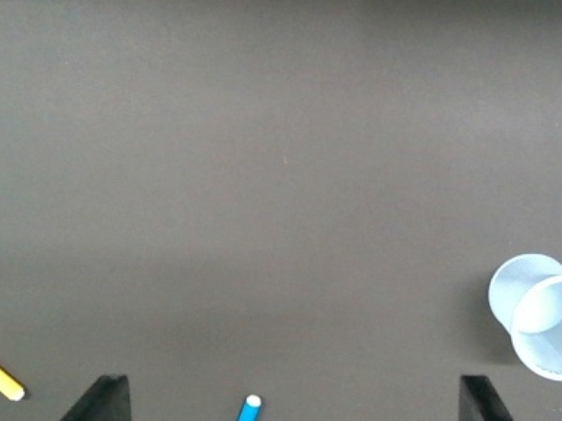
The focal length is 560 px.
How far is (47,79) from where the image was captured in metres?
0.57

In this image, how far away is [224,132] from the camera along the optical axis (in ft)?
1.82

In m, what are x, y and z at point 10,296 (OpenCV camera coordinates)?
(-0.284, 0.091, 0.612)

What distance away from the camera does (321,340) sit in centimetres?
57.0

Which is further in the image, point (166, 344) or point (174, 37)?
point (166, 344)

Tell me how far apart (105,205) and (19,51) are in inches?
6.89

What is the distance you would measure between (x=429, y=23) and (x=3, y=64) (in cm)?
42.2

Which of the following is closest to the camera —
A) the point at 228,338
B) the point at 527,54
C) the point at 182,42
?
the point at 527,54

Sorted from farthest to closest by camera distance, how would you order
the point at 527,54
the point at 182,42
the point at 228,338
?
the point at 228,338 > the point at 182,42 > the point at 527,54

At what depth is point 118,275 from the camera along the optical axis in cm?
59.1

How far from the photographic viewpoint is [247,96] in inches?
21.52

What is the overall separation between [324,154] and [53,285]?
31.5 cm

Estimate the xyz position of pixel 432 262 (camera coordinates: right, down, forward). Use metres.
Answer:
(0.148, 0.050, 0.542)

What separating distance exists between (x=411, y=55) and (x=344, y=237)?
185mm

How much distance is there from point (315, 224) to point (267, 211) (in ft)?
0.16

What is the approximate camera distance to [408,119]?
527 mm

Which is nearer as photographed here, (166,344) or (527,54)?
(527,54)

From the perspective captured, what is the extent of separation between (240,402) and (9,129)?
0.37m

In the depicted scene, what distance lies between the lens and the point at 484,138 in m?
0.52

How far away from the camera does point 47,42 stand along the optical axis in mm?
569

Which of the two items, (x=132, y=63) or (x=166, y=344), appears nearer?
(x=132, y=63)

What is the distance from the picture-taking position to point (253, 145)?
1.812ft

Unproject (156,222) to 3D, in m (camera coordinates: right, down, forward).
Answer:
(-0.125, 0.012, 0.578)
